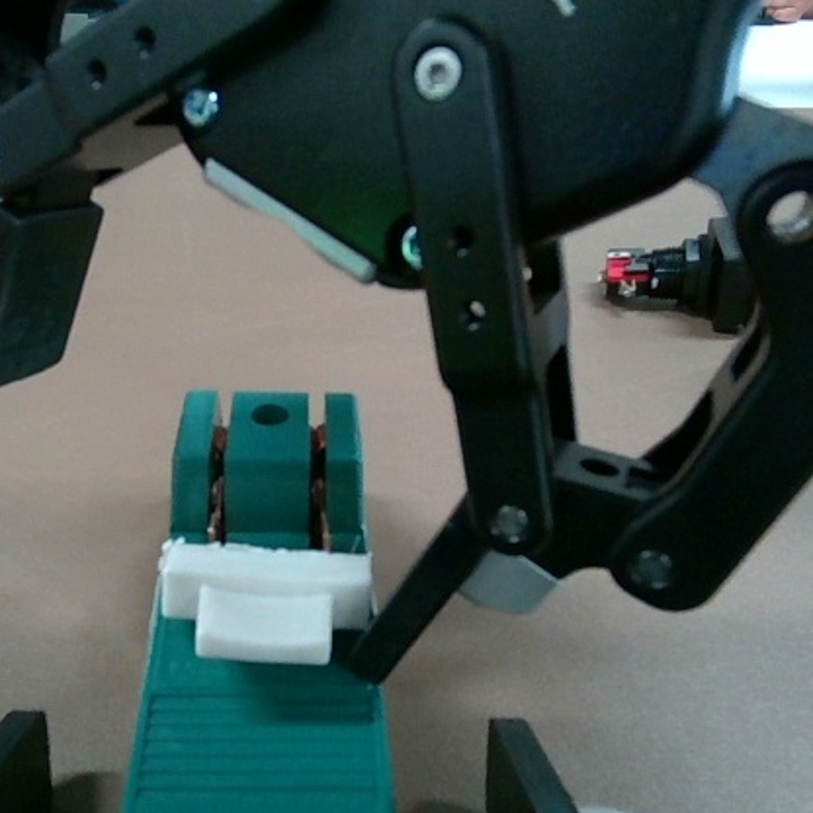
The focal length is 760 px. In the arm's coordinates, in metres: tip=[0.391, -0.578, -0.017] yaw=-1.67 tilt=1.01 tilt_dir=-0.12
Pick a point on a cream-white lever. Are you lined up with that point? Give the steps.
Cream-white lever: at (264, 602)
Spot straight below the gripper: (267, 761)
Offset right in the image ≈ 0.000 m
Offset up in the image ≈ -0.003 m
Image right, in the arm's axes = (cos(yaw), sin(yaw)) = (cos(-1.67), sin(-1.67)) = (-0.099, -0.995)
Image up, in the arm's axes = (-sin(yaw), cos(yaw)) = (0.995, -0.099)
Move = offset right · image right + offset up · image up = 0.000 · (-0.099, -0.995) + (-0.003) · (0.995, -0.099) = (-0.003, 0.000) m
Goal = tip + move = (0.391, -0.578) + (-0.003, 0.000) = (0.388, -0.578) m
Length of the move = √((-0.003)² + 0.000²) = 0.003 m
Lined up (within 0.02 m)? 0.003 < 0.02, so yes
